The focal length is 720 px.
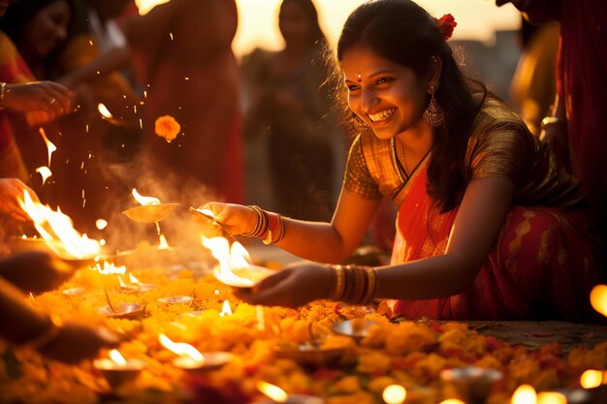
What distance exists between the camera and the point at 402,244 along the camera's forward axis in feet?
11.2

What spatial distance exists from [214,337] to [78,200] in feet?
9.88

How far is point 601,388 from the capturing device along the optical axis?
1.92 meters

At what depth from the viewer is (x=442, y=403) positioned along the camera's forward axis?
5.78 feet

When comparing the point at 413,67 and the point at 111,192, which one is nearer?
the point at 413,67

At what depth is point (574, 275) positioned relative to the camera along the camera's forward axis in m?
3.11

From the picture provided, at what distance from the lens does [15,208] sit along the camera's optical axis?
2.98 m

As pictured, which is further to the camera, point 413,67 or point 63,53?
point 63,53

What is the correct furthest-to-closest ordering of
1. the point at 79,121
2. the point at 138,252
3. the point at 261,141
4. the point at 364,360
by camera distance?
the point at 261,141
the point at 79,121
the point at 138,252
the point at 364,360

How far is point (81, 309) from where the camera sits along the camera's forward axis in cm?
276

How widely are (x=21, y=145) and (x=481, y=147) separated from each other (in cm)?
287

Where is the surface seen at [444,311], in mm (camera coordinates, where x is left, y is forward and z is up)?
(-609, 3115, -473)

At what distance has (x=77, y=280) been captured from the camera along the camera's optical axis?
3389mm

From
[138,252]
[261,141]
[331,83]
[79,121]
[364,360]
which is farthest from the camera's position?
[261,141]

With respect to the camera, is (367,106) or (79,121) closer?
(367,106)

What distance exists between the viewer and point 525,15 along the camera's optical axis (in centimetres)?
394

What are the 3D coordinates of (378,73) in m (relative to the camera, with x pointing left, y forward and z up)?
(-0.30, 2.85, 0.51)

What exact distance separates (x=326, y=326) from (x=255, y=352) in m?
0.56

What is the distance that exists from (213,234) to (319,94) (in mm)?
4007

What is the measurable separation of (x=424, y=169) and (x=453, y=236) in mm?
657

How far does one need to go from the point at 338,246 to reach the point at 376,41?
111 cm

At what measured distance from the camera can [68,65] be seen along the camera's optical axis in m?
5.47

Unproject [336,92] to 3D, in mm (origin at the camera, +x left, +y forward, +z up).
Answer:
(-160, 3455, 525)
